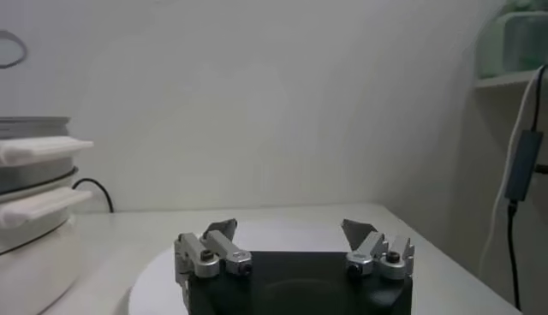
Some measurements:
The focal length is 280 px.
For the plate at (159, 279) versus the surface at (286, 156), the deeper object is the surface at (286, 156).
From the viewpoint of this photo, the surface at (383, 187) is 0.684 metres away.
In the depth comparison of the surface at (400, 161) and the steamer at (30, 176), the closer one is the steamer at (30, 176).
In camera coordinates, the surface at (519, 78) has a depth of 0.540 metres.
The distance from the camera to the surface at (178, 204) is 0.664 metres.
